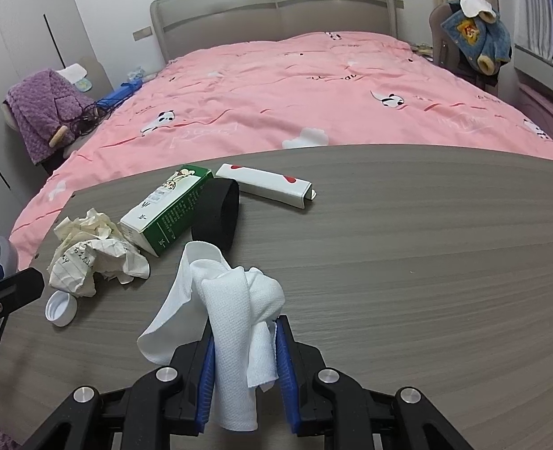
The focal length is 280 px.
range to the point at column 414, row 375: 11.8 centimeters.
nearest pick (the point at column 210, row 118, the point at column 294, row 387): The point at column 294, row 387.
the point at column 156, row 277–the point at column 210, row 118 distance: 47.9 centimeters.
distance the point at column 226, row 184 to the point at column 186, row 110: 57.1 centimeters.
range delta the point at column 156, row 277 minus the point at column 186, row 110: -46.6 centimeters.
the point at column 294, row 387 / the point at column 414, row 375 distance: 9.2 centimeters.
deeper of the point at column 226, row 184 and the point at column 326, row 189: The point at column 326, row 189.
